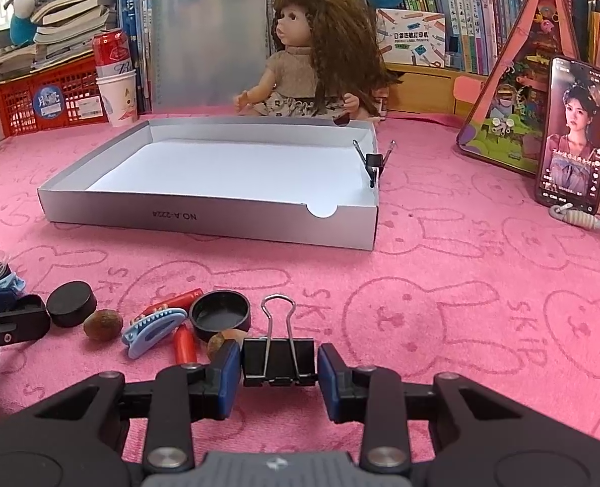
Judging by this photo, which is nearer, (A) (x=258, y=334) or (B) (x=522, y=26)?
(A) (x=258, y=334)

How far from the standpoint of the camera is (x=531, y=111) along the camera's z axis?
14.85 inches

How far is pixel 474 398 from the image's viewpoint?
77 mm

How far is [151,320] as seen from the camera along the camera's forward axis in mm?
185

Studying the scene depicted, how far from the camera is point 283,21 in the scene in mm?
482

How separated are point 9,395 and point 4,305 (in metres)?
0.06

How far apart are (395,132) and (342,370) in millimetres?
484

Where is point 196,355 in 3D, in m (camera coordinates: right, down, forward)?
(-0.054, 0.059, 0.186)

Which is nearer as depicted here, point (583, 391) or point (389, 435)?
point (389, 435)

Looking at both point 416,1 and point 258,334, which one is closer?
point 258,334

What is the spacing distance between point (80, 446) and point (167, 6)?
2.430 ft

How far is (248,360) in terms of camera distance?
0.14 metres

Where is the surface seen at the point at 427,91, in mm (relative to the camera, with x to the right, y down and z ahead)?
(219, -258, 577)

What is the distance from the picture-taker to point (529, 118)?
1.250 ft

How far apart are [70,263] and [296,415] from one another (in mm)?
211

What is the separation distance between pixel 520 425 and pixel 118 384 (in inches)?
3.58

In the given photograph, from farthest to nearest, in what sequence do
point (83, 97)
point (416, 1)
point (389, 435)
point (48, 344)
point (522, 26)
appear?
point (83, 97) > point (416, 1) > point (522, 26) > point (48, 344) > point (389, 435)

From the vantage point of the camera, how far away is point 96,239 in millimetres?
278

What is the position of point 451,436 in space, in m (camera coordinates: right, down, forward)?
(0.032, 0.040, 0.066)

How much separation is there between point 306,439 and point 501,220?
0.27 meters

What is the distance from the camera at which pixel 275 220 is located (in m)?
0.26

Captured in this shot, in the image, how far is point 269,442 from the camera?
5.73 inches

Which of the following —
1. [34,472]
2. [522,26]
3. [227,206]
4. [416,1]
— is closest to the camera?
[34,472]
